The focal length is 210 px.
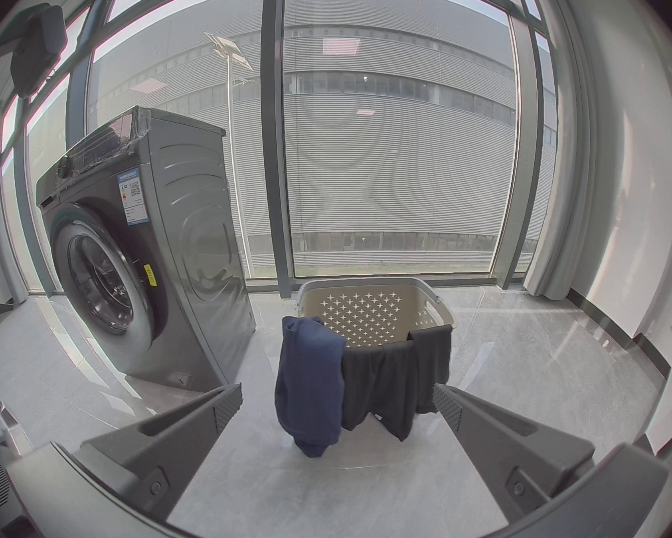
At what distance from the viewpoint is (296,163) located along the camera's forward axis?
1023 millimetres

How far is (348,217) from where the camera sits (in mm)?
1166

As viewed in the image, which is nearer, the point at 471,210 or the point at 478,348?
the point at 478,348

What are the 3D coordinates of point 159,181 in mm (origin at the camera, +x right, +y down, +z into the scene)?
(-368, -189, 338)

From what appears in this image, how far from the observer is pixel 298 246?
1.223 m

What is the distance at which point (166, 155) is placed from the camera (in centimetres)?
34.6

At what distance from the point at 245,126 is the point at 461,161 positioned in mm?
1205

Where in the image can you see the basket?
(364, 315)

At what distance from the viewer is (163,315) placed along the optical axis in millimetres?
427

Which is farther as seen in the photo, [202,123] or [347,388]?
[202,123]

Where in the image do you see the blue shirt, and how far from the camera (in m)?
(310,383), 0.381 m

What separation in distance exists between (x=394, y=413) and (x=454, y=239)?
3.847 feet

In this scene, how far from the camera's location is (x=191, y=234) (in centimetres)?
46.7

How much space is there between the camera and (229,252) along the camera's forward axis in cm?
68.7

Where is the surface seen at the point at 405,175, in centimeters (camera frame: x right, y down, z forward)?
(38.4, -52.0, 108.1)

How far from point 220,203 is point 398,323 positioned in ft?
2.385

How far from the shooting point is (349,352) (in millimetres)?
403

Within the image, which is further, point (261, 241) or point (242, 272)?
point (261, 241)

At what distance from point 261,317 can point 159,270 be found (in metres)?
0.685
